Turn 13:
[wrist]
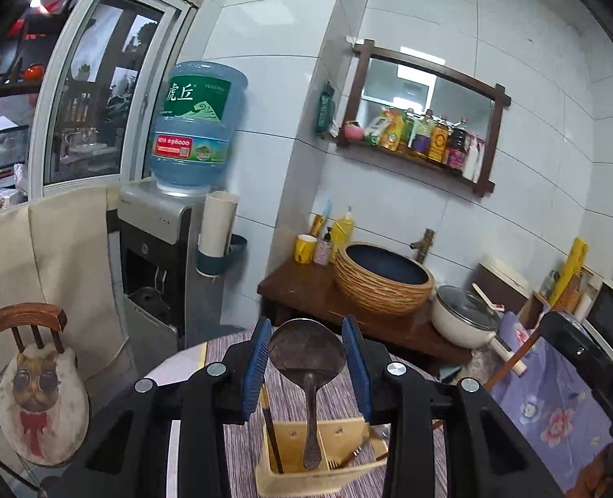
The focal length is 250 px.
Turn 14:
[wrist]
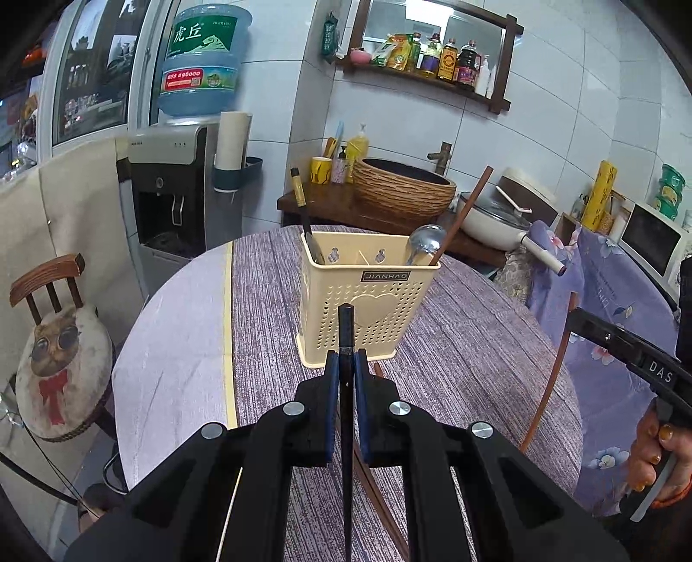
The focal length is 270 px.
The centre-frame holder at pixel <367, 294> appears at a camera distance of 26.5 cm.
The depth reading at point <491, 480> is 4.6 cm.
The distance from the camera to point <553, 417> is 29.1 cm.
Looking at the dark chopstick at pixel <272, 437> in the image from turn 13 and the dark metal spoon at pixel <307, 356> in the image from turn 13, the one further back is the dark chopstick.
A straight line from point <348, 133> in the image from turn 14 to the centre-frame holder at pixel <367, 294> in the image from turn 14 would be 105.0 cm long.
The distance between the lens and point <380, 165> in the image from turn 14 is 98.8 cm.
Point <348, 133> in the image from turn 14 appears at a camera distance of 104.3 cm.
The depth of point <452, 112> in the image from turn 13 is 85.1 cm.
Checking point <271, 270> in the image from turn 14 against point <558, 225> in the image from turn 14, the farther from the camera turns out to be point <558, 225> in the image from turn 14.
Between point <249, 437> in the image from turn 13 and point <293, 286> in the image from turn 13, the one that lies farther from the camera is point <293, 286> in the image from turn 13.
